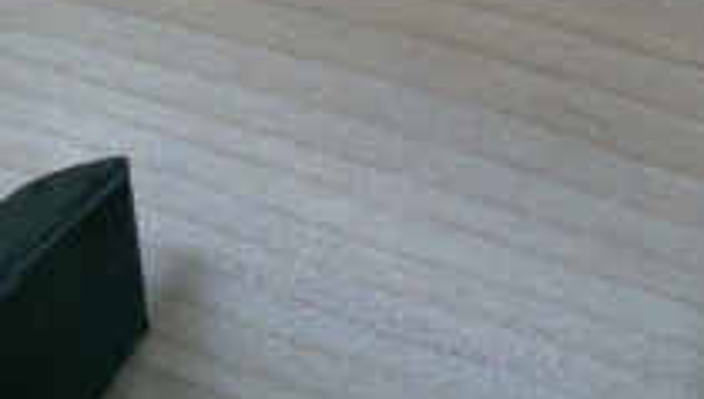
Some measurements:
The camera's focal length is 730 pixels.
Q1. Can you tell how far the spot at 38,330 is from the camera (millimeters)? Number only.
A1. 68

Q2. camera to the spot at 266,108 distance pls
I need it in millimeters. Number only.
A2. 112

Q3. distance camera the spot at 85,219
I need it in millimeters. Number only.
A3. 74

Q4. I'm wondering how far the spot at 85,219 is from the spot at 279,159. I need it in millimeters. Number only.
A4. 38

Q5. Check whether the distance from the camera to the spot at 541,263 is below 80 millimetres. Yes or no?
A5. no

